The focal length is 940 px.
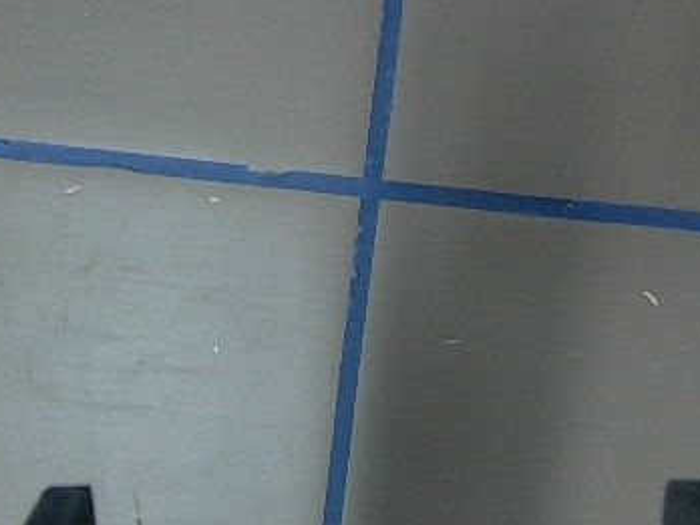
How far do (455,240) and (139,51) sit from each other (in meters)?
0.19

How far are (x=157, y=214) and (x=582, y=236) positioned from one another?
217 millimetres

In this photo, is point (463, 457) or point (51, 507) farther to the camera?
point (463, 457)

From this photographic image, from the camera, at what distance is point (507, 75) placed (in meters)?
0.47

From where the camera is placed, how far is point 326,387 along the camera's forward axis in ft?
1.61

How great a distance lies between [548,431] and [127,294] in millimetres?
230

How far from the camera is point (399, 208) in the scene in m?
0.48

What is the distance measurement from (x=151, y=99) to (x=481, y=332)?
20.7cm

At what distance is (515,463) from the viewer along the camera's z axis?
1.628 ft

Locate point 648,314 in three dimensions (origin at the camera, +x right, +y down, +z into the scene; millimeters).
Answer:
(152, 27, 488)

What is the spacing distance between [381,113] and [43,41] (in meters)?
0.17

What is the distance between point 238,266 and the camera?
484 mm

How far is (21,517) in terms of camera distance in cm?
49.9

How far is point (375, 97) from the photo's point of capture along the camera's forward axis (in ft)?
1.56

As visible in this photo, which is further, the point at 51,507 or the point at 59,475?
the point at 59,475

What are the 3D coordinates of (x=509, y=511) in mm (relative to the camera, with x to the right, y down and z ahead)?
(84, 132, 499)

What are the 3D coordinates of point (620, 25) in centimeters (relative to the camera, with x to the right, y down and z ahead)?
(13.3, -11.7, 47.1)

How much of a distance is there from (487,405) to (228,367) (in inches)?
5.38

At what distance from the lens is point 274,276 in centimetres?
48.5

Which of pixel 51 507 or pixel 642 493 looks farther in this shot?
pixel 642 493

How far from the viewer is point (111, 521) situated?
49.9cm
